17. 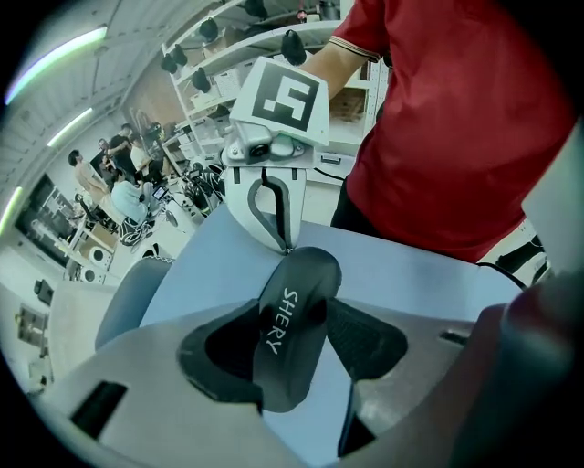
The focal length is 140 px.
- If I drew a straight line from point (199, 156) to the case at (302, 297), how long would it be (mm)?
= 2229
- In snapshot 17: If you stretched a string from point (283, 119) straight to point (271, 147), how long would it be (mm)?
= 25
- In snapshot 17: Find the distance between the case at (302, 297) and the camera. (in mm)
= 98
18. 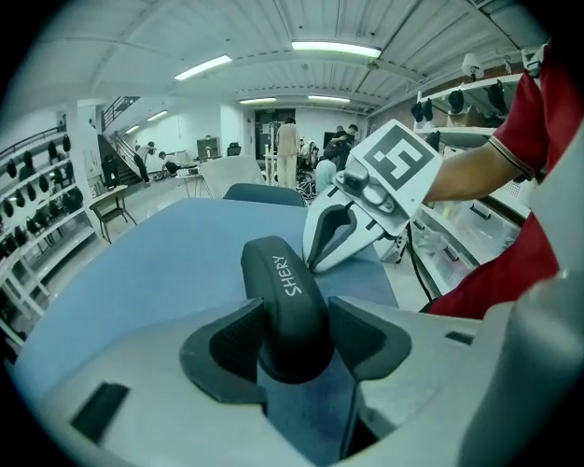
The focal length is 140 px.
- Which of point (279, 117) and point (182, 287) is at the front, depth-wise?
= point (182, 287)
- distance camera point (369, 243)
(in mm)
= 143
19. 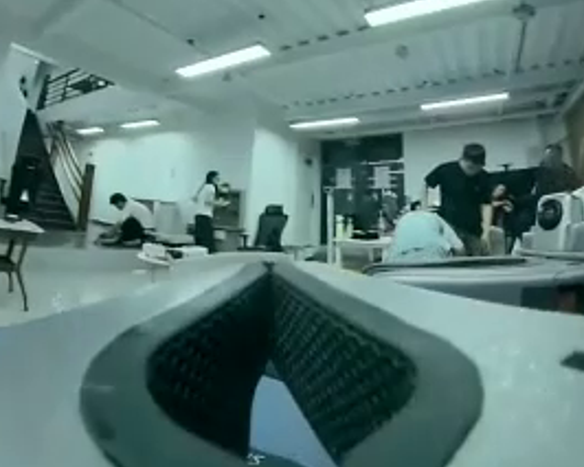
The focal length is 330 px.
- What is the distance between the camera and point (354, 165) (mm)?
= 4985
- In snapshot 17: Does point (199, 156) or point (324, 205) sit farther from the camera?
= point (199, 156)
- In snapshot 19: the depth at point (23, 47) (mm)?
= 2576
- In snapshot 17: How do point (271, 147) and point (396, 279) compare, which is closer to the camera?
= point (271, 147)
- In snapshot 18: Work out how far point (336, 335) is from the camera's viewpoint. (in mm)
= 82
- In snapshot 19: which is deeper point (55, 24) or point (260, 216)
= point (260, 216)
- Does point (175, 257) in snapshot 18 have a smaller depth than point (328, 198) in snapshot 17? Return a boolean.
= True
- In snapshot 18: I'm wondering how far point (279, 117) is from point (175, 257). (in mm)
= 6053
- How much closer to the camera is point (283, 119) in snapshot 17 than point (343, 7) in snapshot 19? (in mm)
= 2429
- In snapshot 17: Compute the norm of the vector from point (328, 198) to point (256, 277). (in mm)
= 1304
